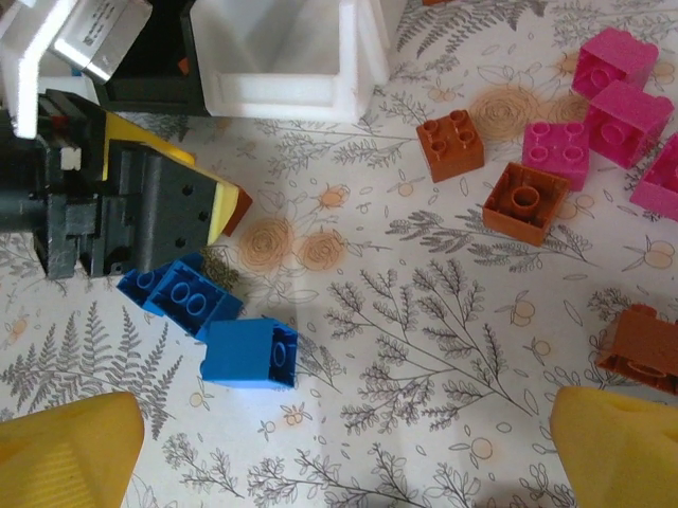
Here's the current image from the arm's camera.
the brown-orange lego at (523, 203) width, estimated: 3.1 centimeters
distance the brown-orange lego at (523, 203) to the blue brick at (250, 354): 16.2 centimeters
